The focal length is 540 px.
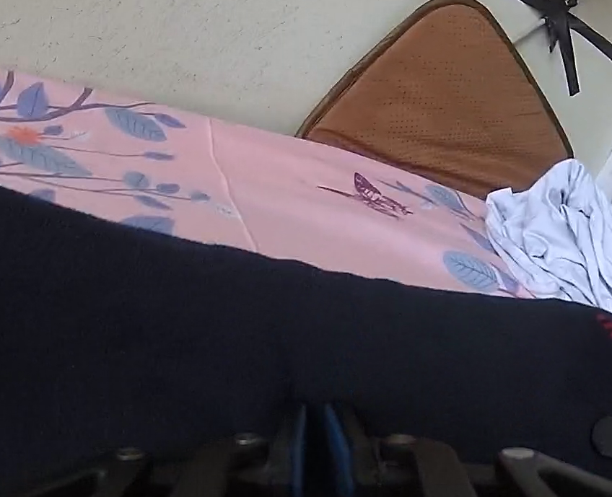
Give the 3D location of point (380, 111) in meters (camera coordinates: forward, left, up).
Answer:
(0.495, -0.070, 0.130)

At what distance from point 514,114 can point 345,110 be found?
206 millimetres

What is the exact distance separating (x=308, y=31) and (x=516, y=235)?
247 mm

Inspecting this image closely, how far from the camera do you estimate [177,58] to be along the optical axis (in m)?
0.413

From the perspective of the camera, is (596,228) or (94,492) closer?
(94,492)

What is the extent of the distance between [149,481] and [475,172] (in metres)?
0.550

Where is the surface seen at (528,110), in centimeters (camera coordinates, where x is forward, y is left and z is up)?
(56.0, -24.9, 16.0)

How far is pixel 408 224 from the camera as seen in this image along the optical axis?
40.0 cm

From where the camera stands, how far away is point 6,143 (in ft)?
0.934

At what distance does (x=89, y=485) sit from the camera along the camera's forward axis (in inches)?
3.15

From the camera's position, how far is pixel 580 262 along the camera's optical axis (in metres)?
0.400

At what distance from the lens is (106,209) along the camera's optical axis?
0.862 feet

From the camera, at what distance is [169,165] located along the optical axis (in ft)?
1.126

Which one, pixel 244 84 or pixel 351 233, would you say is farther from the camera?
pixel 244 84

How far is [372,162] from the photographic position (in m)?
0.495

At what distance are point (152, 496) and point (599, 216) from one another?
44.4 cm

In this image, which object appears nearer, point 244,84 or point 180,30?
point 180,30

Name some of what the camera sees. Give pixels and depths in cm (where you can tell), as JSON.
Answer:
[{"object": "pink floral bed", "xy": [291, 176], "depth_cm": 39.3}, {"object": "brown perforated cushion", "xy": [449, 98], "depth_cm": 51.1}, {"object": "dark navy knitted garment", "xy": [31, 313]}, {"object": "crumpled white cloth", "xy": [587, 257], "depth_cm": 39.9}]
